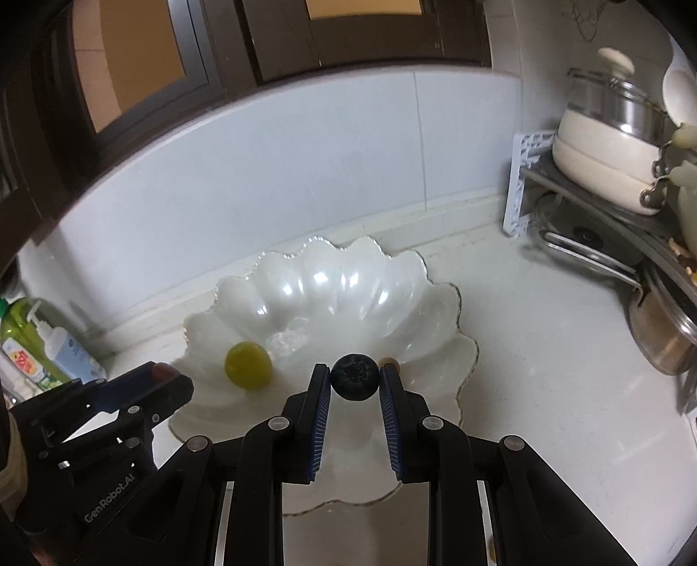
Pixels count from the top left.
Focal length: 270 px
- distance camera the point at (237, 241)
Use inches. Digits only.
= 13.1
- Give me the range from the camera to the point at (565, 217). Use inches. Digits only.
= 13.4
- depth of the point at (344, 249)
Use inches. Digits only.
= 12.5
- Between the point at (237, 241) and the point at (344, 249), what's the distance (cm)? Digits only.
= 14.1
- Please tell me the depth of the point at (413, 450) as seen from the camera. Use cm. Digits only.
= 6.4
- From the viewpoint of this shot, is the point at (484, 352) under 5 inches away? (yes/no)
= no
